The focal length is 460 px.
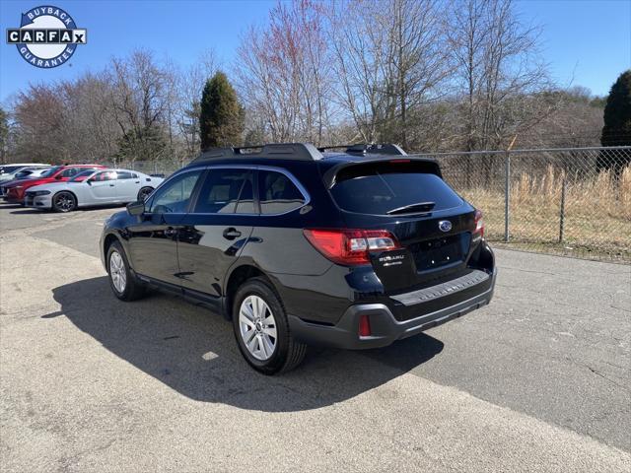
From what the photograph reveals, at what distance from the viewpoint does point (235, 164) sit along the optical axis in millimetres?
4125

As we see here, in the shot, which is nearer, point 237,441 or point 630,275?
point 237,441

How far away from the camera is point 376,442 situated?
271 cm

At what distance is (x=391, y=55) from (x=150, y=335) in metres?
17.5

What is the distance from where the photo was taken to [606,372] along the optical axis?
11.4ft

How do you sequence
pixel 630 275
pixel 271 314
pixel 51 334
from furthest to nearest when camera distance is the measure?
pixel 630 275, pixel 51 334, pixel 271 314

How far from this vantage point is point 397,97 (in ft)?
64.6

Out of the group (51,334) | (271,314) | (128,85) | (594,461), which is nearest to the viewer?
(594,461)

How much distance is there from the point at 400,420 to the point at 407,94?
18479 millimetres

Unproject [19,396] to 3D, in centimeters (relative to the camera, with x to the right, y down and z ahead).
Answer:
(-224, 121, 346)

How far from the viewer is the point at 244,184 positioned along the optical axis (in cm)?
392

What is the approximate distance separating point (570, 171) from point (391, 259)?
12549mm

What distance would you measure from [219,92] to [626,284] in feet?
89.6

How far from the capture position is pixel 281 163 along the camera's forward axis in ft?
12.0

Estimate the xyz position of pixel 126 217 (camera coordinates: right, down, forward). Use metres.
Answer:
(-2.31, -0.24, 5.59)

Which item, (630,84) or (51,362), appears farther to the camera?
(630,84)

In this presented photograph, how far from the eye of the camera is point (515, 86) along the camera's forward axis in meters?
19.8

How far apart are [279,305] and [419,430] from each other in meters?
1.26

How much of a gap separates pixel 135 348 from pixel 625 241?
8.15 metres

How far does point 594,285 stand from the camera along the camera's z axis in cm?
574

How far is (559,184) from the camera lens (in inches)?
462

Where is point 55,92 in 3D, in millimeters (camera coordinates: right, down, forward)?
(-23378, -12998, 41094)

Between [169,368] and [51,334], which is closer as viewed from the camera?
[169,368]
